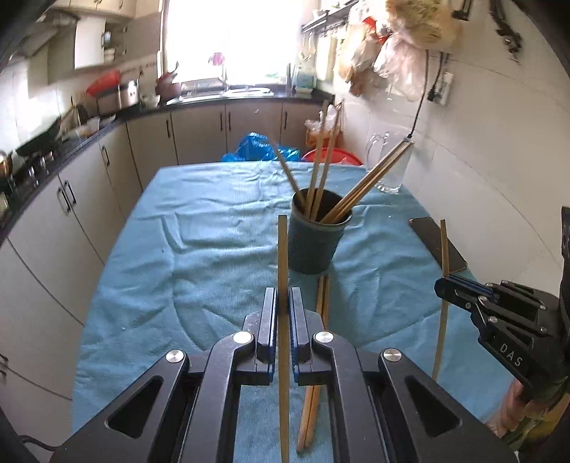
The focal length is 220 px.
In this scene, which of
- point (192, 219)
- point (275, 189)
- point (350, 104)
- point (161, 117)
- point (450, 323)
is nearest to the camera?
point (450, 323)

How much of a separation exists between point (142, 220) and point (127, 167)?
1.234 meters

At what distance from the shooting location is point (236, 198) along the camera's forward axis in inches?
17.76

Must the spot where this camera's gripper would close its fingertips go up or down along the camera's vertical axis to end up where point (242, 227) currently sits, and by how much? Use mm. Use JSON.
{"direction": "up", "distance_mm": 53}

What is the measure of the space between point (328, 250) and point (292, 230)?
56 millimetres

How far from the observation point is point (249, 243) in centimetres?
36.0

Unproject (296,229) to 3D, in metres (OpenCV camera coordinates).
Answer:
(0.017, -0.011, 0.278)

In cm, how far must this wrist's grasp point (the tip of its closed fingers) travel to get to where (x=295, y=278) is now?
18.8

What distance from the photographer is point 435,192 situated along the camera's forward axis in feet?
1.905

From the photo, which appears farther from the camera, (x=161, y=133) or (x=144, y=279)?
(x=161, y=133)

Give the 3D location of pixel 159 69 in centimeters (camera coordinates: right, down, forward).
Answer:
(-107.4, -145.3, 123.6)

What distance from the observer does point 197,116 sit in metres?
1.192

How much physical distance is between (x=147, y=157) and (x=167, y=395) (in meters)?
1.700

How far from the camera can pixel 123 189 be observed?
1182 millimetres

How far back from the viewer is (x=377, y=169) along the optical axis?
0.845 feet

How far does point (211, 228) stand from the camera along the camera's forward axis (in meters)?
0.377

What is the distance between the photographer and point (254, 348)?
3.05 inches

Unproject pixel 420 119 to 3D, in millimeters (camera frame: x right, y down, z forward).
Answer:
(481, -412, 574)

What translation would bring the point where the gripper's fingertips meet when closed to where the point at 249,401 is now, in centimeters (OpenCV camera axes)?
(-3.7, 14.1, 5.5)

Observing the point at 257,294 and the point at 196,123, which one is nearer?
the point at 257,294

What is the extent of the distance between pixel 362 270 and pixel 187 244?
11.48 inches

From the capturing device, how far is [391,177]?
0.517 meters

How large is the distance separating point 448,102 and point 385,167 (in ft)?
1.727

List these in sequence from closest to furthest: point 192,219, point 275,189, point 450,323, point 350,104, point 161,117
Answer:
point 450,323 < point 192,219 < point 275,189 < point 350,104 < point 161,117

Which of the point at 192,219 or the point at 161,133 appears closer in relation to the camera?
the point at 192,219

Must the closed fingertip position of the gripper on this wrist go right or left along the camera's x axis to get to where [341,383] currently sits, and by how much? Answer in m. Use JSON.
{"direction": "right", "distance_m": 0.018}

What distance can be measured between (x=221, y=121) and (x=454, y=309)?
1.490 meters
